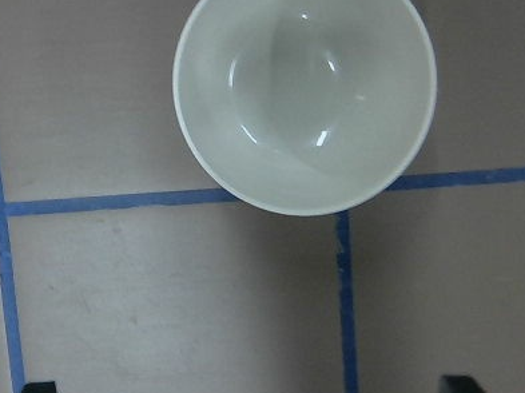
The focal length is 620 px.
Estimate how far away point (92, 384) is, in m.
0.453
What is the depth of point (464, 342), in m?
0.443
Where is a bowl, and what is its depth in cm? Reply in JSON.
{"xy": [303, 79], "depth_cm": 42.4}
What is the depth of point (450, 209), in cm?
43.2
